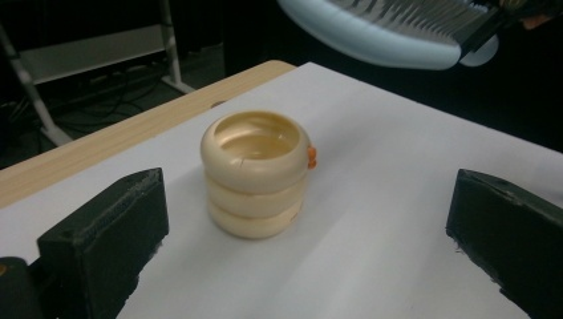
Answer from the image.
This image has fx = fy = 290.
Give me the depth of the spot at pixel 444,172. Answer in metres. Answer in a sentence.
The depth of the spot at pixel 444,172 is 0.398 m.
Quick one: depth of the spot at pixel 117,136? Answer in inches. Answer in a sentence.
Measured from the camera, the spot at pixel 117,136 is 16.9 in away.
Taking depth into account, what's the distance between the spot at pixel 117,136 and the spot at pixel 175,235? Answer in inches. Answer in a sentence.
The spot at pixel 175,235 lies at a distance from the spot at pixel 117,136 of about 9.0 in.
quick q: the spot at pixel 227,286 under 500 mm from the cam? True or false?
True
